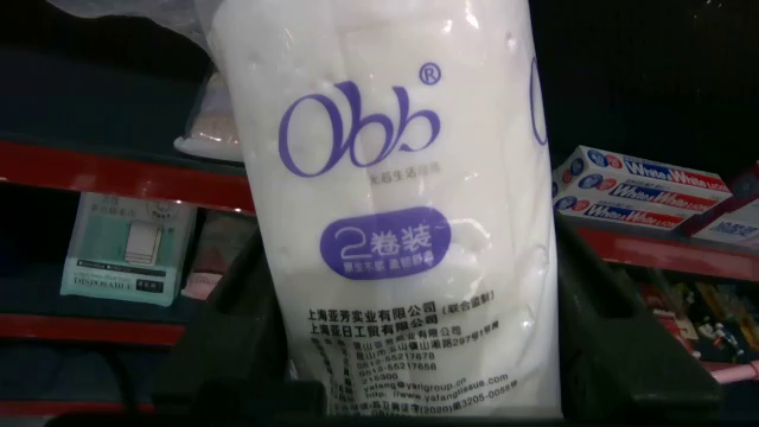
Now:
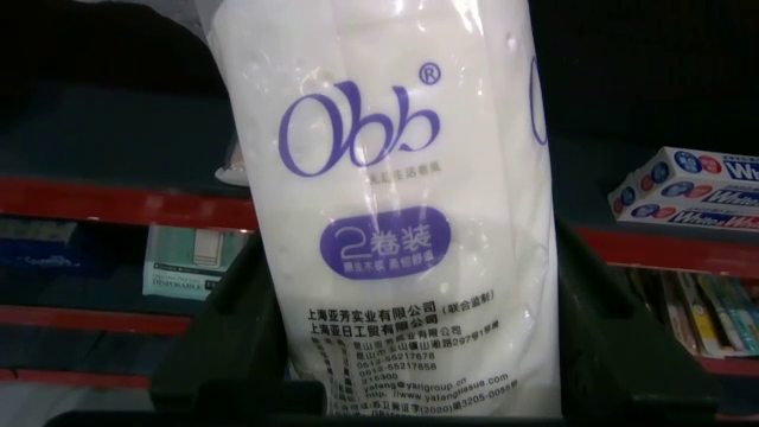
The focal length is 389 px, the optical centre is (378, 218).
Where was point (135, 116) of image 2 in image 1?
[86, 86]
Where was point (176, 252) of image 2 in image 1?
[105, 247]
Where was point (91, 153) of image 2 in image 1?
[33, 115]
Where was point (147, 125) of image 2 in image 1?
[99, 94]
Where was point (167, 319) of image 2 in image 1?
[88, 322]
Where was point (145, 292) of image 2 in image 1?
[63, 292]
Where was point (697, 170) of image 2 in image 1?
[605, 165]
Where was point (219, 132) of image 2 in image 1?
[178, 108]
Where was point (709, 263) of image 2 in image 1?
[618, 253]
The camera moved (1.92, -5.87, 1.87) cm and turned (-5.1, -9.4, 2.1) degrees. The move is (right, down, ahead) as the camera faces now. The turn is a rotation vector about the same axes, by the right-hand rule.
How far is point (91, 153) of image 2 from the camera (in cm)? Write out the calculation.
In image 1: (33, 115)
Lens distortion: small
Corrected for the turn = (33, 115) rotated by (5.1, 9.4, -2.1) degrees = (123, 102)
Parallax in y = 102 − 153 = -51 px
Pixels from centre = 102 − 218 = -116 px
Depth = (focal length × move down − pixels from centre × move ahead) ÷ parallax = (389 × (-5.87) − (-116) × 1.87) ÷ (-51) = (-2283.43 − (-216.92)) ÷ (-51) = -2066.51 ÷ (-51) = 40.5 cm
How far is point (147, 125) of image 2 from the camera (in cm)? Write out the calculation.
In image 1: (99, 94)
Lens distortion: small
Corrected for the turn = (99, 94) rotated by (5.1, 9.4, -2.1) degrees = (175, 77)
Parallax in y = 77 − 125 = -48 px
Pixels from centre = 77 − 218 = -141 px
Depth = (focal length × move down − pixels from centre × move ahead) ÷ parallax = (389 × (-5.87) − (-141) × 1.87) ÷ (-48) = (-2283.43 − (-263.67)) ÷ (-48) = -2019.76 ÷ (-48) = 42.1 cm
